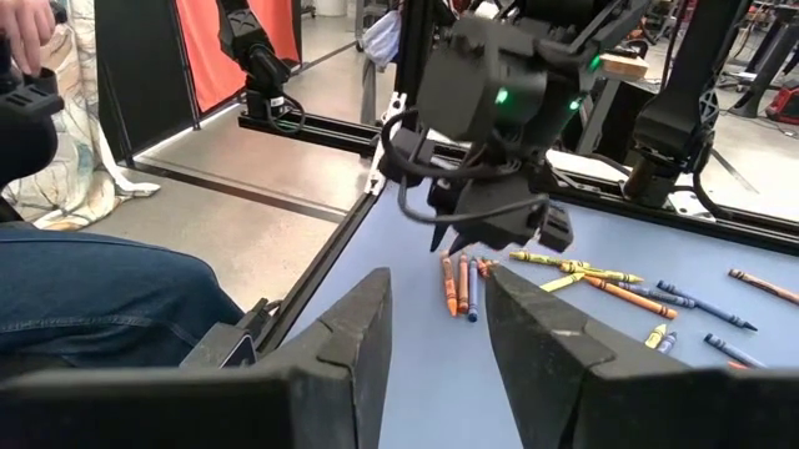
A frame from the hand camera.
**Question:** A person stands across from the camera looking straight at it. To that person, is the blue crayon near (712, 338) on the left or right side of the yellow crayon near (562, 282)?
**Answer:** left

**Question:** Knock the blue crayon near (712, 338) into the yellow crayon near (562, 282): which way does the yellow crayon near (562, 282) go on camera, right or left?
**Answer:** left

